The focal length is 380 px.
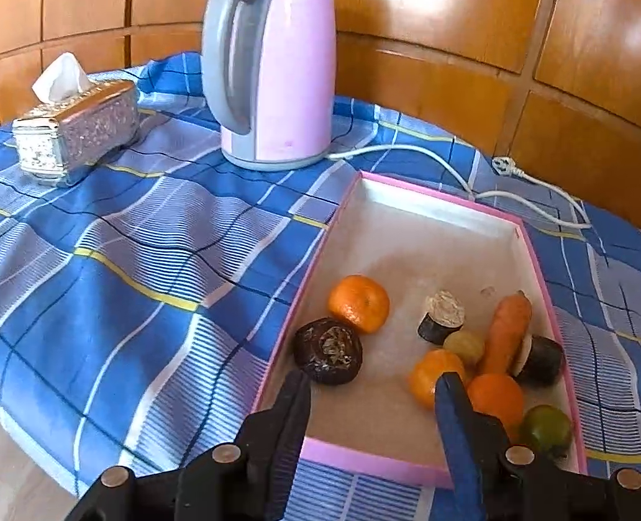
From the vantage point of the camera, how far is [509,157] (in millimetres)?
552

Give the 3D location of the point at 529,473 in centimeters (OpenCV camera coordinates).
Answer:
(4.3, 4.5, 6.2)

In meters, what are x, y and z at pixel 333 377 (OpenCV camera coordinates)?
(0.007, 0.068, 0.213)

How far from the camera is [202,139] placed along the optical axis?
1.691ft

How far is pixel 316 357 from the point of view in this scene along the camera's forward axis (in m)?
0.214

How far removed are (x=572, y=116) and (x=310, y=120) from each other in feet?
1.352

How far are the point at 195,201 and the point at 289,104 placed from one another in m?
0.150

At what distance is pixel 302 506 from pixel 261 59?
15.61 inches

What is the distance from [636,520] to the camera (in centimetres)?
4.0

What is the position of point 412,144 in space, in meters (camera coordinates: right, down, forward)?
(0.136, -0.178, 0.552)

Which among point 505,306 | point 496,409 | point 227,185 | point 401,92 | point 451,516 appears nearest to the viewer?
point 451,516

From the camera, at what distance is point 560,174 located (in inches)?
21.01

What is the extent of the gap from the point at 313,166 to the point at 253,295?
236 millimetres

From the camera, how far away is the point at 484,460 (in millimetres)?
70

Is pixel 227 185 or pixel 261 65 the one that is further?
pixel 227 185

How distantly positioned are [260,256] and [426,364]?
167 millimetres

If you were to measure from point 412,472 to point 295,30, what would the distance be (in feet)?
1.344

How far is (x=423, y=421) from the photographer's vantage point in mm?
208

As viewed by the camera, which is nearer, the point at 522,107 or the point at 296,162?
the point at 296,162

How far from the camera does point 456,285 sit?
314 millimetres

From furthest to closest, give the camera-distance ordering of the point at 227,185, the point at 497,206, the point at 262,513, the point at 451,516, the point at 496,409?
the point at 497,206 → the point at 227,185 → the point at 496,409 → the point at 451,516 → the point at 262,513

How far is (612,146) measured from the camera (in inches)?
18.44

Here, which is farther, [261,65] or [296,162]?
[296,162]
